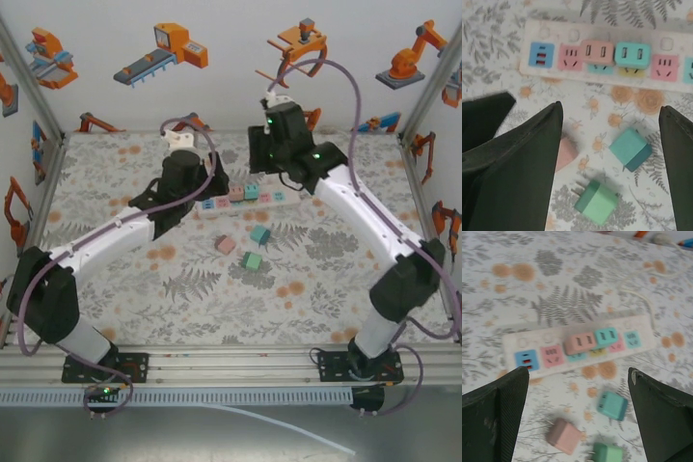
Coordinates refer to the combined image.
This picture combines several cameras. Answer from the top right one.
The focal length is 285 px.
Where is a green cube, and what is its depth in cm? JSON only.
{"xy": [596, 201], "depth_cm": 37.2}
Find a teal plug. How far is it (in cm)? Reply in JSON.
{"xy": [631, 53], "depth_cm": 33.0}
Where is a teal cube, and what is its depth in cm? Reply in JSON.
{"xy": [631, 149], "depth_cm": 37.1}
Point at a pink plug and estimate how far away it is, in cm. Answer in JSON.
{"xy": [598, 52], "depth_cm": 33.5}
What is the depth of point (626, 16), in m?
0.410
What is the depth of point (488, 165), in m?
0.068
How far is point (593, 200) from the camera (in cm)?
37.2
